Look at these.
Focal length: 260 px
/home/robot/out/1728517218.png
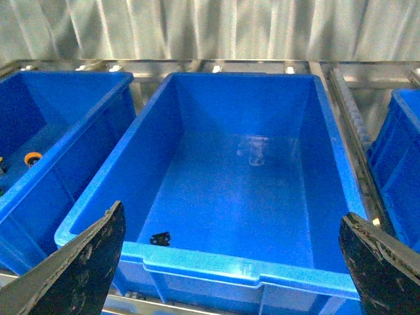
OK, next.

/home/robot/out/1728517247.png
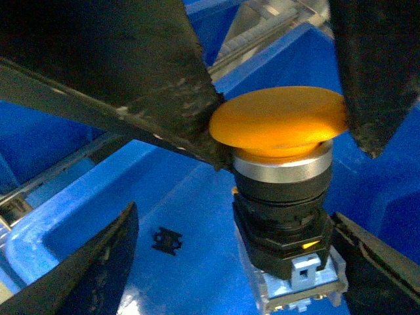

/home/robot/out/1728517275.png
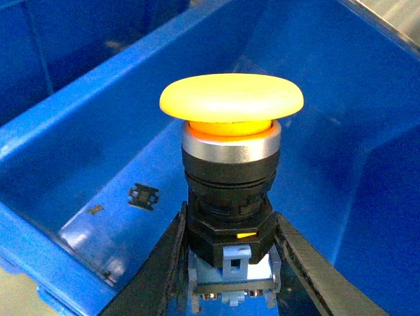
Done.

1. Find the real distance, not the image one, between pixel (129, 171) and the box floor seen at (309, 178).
The actual distance between pixel (129, 171) and the box floor seen at (309, 178) is close to 10.5 inches.
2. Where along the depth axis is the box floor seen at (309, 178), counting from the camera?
The distance from the camera to the box floor seen at (309, 178) comes out to 16.0 inches.
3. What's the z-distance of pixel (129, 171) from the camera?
The z-distance from the camera to pixel (129, 171) is 12.4 inches.
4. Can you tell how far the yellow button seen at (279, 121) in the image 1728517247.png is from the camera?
The distance between the lens and the yellow button seen at (279, 121) in the image 1728517247.png is 2.4 inches.
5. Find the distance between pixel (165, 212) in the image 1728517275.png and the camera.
The distance between the lens and pixel (165, 212) in the image 1728517275.png is 12.0 inches.
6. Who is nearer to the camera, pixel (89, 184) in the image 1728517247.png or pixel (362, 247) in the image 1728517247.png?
Looking at pixel (89, 184) in the image 1728517247.png and pixel (362, 247) in the image 1728517247.png, what sits nearer the lens is pixel (362, 247) in the image 1728517247.png.
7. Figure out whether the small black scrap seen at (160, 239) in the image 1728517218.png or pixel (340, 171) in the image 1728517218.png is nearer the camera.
Checking pixel (340, 171) in the image 1728517218.png against the small black scrap seen at (160, 239) in the image 1728517218.png, the one with less depth is pixel (340, 171) in the image 1728517218.png.
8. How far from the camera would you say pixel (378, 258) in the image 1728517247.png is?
The estimated depth of pixel (378, 258) in the image 1728517247.png from the camera is 2.8 inches.
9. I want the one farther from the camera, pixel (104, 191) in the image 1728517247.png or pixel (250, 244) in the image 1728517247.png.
Of pixel (104, 191) in the image 1728517247.png and pixel (250, 244) in the image 1728517247.png, the more distant from the viewpoint is pixel (104, 191) in the image 1728517247.png.
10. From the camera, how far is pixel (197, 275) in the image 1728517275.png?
From where the picture was taken, pixel (197, 275) in the image 1728517275.png is about 3.2 inches away.
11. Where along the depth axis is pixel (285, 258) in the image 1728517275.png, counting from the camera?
Looking through the camera, pixel (285, 258) in the image 1728517275.png is about 3.0 inches away.
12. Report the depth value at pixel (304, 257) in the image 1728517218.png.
The camera is separated from pixel (304, 257) in the image 1728517218.png by 17.6 inches.
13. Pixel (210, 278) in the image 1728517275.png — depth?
Pixel (210, 278) in the image 1728517275.png sits 3.2 inches from the camera.
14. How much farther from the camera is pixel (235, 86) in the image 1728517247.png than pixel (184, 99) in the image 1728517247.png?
Subtracting the depth of pixel (184, 99) in the image 1728517247.png from that of pixel (235, 86) in the image 1728517247.png gives 8.4 inches.
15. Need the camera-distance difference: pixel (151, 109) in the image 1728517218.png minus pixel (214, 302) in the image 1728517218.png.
The front-to-back separation from pixel (214, 302) in the image 1728517218.png back to pixel (151, 109) in the image 1728517218.png is 7.3 inches.
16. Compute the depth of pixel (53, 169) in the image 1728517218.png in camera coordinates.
Along the camera's viewing axis, pixel (53, 169) in the image 1728517218.png is 16.7 inches out.
